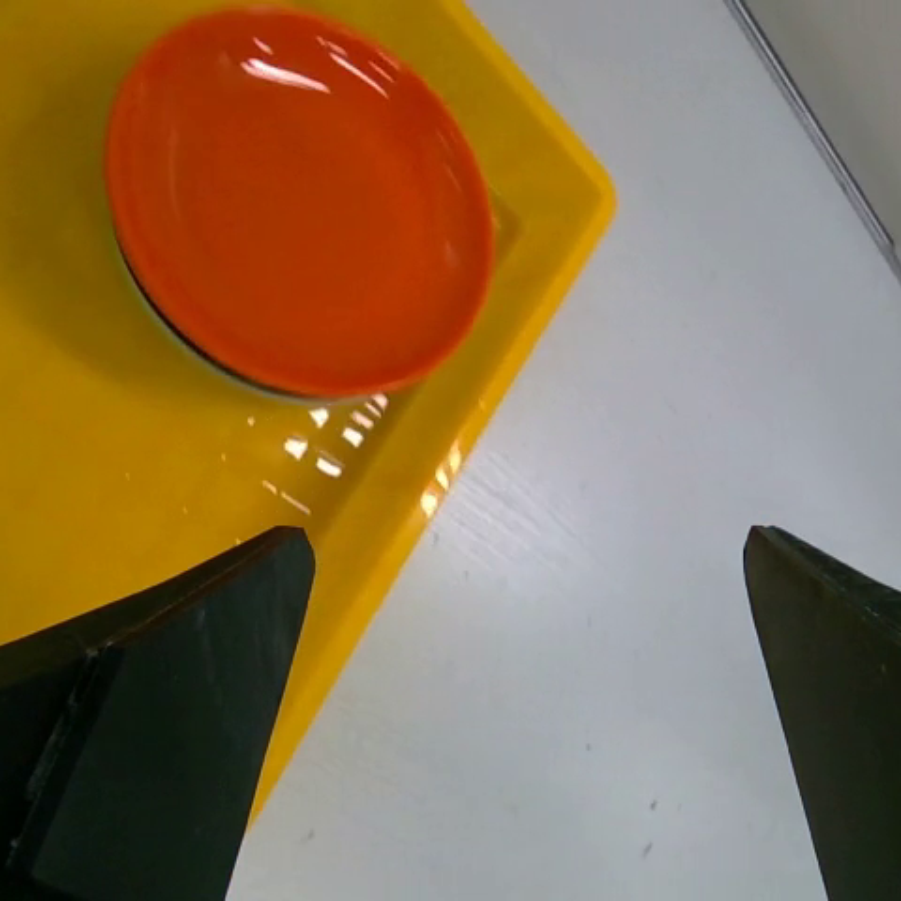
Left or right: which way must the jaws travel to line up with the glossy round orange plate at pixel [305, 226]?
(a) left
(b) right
(a) left
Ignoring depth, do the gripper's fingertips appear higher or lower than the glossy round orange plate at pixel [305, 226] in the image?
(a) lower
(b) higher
(a) lower
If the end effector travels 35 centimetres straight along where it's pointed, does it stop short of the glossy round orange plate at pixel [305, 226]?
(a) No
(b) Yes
(a) No
